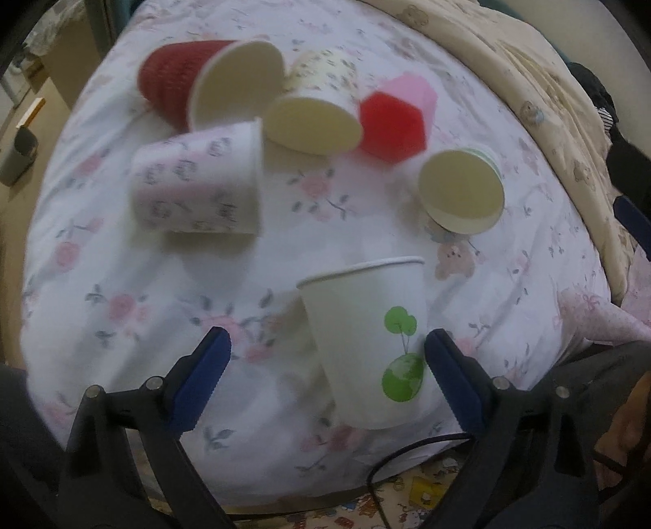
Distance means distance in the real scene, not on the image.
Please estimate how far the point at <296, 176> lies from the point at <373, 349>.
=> 13.9 centimeters
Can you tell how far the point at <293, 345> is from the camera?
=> 14.6 centimeters
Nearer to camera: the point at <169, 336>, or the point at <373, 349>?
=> the point at <373, 349>
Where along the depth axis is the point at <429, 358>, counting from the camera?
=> 9.9 centimeters
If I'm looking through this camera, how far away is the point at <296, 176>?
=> 18.3 centimeters
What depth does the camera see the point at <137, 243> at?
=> 12.9 centimeters
